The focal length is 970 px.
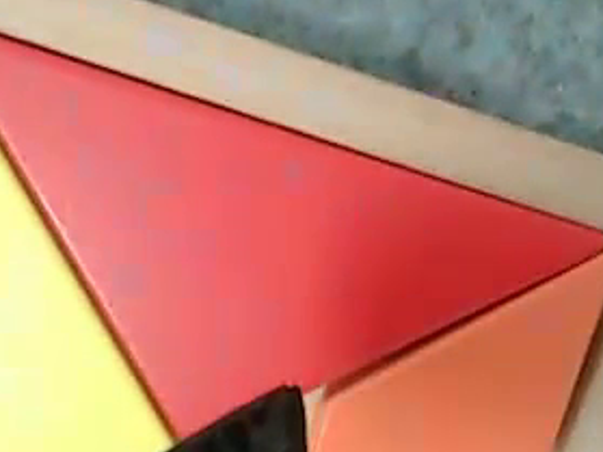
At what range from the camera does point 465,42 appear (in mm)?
143

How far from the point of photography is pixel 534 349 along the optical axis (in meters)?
0.144

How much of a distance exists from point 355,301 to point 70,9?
5.7cm

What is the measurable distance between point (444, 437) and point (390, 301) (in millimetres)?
23

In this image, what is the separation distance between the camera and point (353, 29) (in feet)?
0.471

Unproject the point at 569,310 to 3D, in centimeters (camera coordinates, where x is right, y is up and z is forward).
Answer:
(4.0, -1.3, 14.3)

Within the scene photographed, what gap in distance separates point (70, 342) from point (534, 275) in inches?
2.77

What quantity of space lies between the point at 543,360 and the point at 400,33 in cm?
5.3

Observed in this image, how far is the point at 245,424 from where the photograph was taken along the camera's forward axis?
114mm

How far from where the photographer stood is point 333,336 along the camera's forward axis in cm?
14.5

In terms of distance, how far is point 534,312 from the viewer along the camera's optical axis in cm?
14.3

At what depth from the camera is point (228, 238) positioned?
143mm

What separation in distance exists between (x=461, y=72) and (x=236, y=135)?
3.4 cm

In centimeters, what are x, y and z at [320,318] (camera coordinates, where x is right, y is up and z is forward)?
(0.3, -1.4, 14.5)

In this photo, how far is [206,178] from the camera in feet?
0.466

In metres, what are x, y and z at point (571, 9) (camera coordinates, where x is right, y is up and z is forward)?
(0.039, 0.032, 0.141)

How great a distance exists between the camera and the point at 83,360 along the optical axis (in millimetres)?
150
